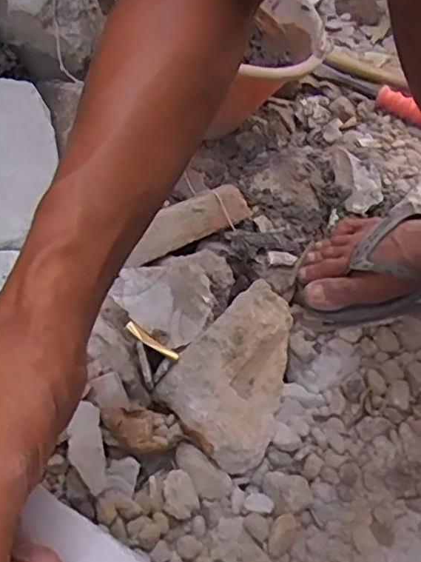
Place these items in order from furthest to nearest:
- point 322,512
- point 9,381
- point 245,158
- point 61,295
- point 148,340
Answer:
1. point 245,158
2. point 148,340
3. point 322,512
4. point 61,295
5. point 9,381

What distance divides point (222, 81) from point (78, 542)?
10.25 inches

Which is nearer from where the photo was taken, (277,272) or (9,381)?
(9,381)

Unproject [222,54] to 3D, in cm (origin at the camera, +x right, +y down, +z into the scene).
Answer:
(0.7, -13.7, 34.7)

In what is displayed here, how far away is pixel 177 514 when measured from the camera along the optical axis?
47.4 cm

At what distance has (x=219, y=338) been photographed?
0.56m

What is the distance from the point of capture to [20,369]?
0.766 feet

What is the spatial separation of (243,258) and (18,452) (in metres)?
0.44

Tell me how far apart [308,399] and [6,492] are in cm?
39.6

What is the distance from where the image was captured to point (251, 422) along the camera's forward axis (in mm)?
528

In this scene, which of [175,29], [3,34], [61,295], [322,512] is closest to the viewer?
[61,295]

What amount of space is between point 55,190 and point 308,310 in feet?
1.29

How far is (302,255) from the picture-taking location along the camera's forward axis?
65.2cm

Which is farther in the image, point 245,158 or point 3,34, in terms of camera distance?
point 245,158

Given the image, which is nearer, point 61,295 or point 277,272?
point 61,295

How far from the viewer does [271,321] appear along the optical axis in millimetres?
567

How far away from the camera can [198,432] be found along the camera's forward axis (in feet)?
1.67

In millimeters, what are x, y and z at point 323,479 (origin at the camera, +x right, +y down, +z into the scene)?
(94, 164, 513)

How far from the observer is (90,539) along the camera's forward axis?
0.908 ft

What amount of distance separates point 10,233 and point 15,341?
0.37 m

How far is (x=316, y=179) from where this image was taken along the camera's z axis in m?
0.72

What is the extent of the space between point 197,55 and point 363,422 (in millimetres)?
365

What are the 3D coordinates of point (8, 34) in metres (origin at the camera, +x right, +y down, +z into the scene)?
(-0.229, -0.280, 0.642)
